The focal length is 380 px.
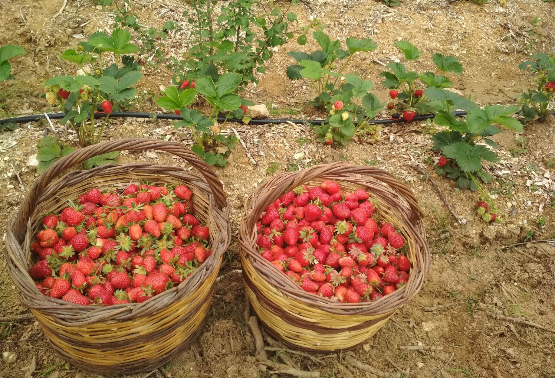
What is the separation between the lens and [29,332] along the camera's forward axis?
2.08m

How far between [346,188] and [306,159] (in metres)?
0.83

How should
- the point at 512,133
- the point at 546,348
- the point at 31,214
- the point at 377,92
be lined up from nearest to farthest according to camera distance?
the point at 31,214 → the point at 546,348 → the point at 512,133 → the point at 377,92

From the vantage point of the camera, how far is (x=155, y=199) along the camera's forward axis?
2115mm

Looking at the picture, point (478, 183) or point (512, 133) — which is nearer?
point (478, 183)

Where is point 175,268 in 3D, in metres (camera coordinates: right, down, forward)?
(-0.49, 0.38, 1.82)

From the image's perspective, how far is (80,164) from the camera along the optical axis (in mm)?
2633

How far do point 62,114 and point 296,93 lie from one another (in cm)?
223

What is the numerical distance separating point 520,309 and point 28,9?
16.2 feet

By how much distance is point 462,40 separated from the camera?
5055 mm

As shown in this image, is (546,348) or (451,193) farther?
(451,193)

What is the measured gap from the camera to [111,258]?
1.86m

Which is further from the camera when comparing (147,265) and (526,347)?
(526,347)

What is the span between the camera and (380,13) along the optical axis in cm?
520

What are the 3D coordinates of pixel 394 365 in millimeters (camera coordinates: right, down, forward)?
(640, 965, 2098)

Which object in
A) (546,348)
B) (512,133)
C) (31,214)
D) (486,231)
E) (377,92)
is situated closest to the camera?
(31,214)

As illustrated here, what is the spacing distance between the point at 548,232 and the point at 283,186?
2.37m

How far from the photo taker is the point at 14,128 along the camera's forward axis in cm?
292

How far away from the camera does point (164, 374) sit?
195 cm

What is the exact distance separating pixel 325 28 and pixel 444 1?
1953mm

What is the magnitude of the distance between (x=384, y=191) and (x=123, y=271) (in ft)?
4.72

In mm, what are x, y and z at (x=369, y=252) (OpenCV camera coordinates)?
(496, 343, 2070)

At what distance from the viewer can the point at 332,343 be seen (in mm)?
1879
